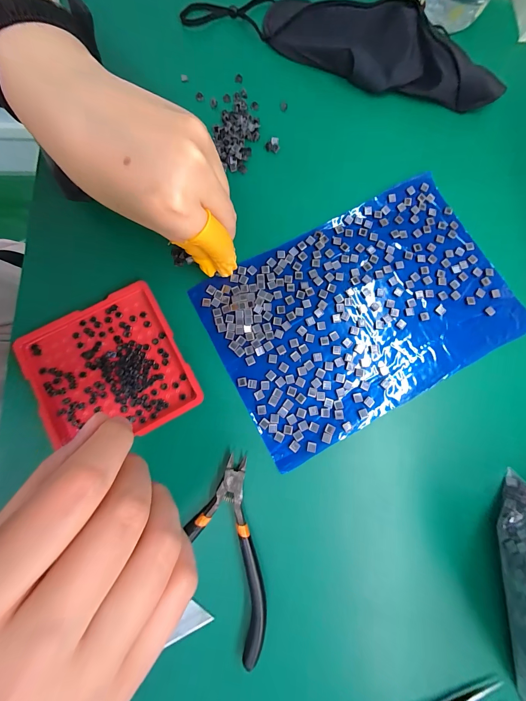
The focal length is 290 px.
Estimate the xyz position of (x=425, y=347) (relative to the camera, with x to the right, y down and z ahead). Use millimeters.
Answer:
(124, -4, 223)

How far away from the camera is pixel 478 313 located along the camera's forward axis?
0.746 feet

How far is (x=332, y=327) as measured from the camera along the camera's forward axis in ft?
0.723

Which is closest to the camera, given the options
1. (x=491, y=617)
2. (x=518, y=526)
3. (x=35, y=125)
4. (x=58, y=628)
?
(x=58, y=628)

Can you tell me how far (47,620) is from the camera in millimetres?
85

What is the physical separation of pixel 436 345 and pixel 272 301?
12.9 cm

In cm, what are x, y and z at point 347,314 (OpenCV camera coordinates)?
(6.5, -2.9, 22.1)

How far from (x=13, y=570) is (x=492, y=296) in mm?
307

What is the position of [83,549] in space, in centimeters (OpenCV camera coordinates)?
(-5.4, 5.9, 9.4)

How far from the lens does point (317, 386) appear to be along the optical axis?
216mm

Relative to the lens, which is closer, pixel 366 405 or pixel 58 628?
pixel 58 628

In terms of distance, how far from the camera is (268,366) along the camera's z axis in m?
0.215

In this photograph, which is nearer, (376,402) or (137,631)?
(137,631)

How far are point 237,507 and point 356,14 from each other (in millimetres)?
398

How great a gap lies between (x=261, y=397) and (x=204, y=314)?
0.244ft

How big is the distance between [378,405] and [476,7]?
0.376m

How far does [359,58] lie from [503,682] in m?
0.463

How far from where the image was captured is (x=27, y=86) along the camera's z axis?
5.07 inches

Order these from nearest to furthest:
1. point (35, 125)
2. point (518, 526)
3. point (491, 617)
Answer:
point (35, 125)
point (518, 526)
point (491, 617)

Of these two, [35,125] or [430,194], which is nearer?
[35,125]

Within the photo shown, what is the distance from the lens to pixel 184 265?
223mm

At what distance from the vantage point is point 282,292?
22.0 cm

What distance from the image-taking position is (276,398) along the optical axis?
21.4 centimetres
